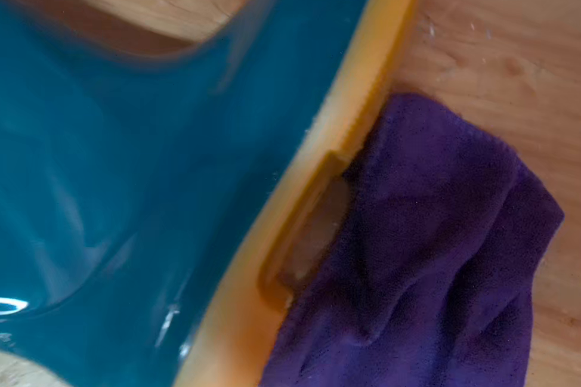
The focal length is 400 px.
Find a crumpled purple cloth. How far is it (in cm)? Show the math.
Position in the image: (414, 302)
Edges: (321, 261), (530, 349)
Size in pixels = sqrt((530 - 321)^2 + (349 - 261)^2) = 227 px
Actual size ≈ 10.6 cm
Distance from the camera = focal length * actual size / size in pixels = 400 * 10.6 / 227 = 18.7 cm
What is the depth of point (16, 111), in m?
0.15
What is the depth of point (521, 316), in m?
0.19
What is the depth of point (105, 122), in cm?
15.6
